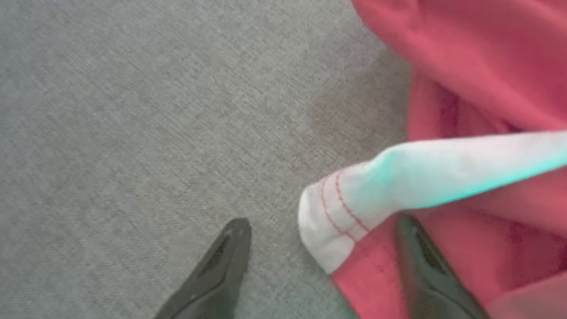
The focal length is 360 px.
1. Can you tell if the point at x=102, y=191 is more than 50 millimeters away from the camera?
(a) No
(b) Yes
b
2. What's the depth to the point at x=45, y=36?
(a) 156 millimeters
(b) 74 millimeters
a
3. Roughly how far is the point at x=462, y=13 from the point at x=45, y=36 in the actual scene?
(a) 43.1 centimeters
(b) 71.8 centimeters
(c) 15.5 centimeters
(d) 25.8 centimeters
c
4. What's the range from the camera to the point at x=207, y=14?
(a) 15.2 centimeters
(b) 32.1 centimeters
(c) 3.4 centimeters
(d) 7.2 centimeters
a
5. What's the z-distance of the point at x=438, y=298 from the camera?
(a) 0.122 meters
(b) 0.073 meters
b
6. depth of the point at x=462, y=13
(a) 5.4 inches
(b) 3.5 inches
b
